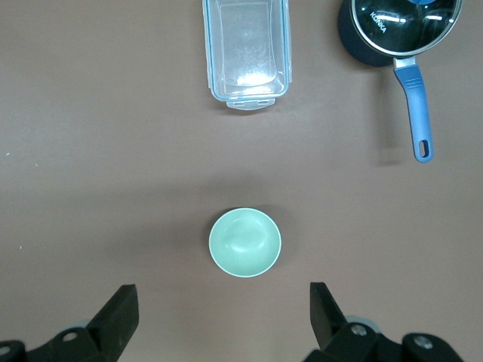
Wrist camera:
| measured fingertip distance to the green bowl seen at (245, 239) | 43.0 cm |
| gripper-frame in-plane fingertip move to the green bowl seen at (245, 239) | right by 1.9 cm, then down by 10.5 cm |
